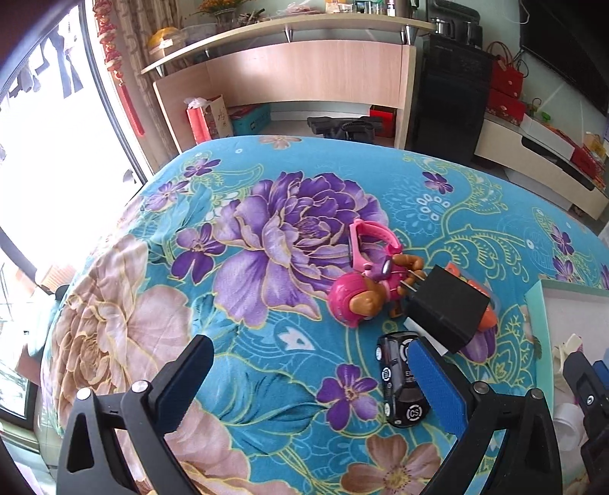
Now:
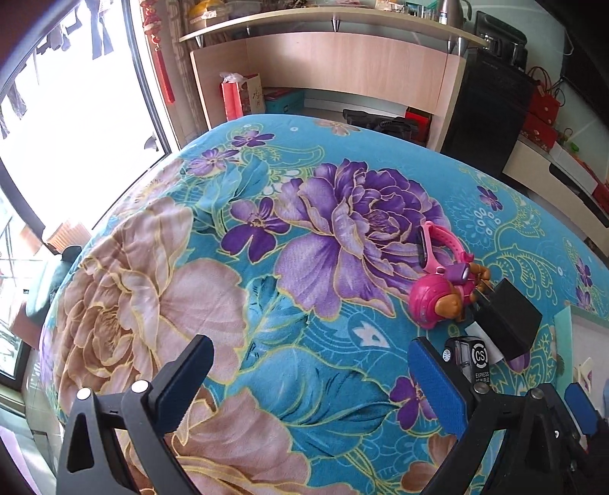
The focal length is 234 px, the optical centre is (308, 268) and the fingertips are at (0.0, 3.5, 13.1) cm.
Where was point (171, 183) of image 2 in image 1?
[132, 220]
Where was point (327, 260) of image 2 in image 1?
[257, 273]
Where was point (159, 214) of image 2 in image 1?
[122, 251]
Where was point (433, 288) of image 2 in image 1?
[345, 287]
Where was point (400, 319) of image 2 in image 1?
[327, 321]
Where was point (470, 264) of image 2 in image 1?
[393, 257]
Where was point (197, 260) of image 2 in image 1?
[153, 287]
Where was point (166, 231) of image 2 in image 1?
[129, 265]
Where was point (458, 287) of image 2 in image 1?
[383, 282]
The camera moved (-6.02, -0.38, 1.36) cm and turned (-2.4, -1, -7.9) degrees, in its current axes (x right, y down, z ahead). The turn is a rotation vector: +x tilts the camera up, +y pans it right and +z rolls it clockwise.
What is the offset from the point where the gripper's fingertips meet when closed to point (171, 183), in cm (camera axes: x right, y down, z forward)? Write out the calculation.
In image 1: (132, 220)
Lens distortion: too large to triangulate
Estimated depth ≈ 25.7 cm
Right of the camera ≈ -18.3 cm
Down from the camera ≈ -11.4 cm
Offset = (right, down, depth) − fingertips = (-18.3, -11.4, 25.7) − (0.0, 3.5, 13.1) = (-18.3, -14.9, 12.6) cm
Between the fingers? no
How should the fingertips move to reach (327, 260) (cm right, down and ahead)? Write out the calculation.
In image 1: (257, 273)
Lens distortion: small
Corrected for the turn = (257, 273) rotated by (2.4, 1, 7.9) degrees = (262, 256)
Disparity in x = 262 − 327 = -65 px
Pixels from centre = 262 − 308 = -46 px
Depth = (focal length × move right − pixels from centre × move ahead) / disparity = (234 × (-6.02) − (-46) × 1.36) / (-65) = (-1408.68 − (-62.56)) / (-65) = -1346.12 / (-65) = 20.7 cm
Right of the camera = (x − centre x) × depth / focal length = (327 − 308) × 20.7 / 234 = 1.7 cm
Down from the camera = (y − centre y) × depth / focal length = (260 − 268) × 20.7 / 234 = -0.7 cm
Offset = (right, down, depth) − fingertips = (1.7, -0.7, 20.7) − (0.0, 3.5, 13.1) = (1.7, -4.2, 7.6) cm
Between the fingers? no
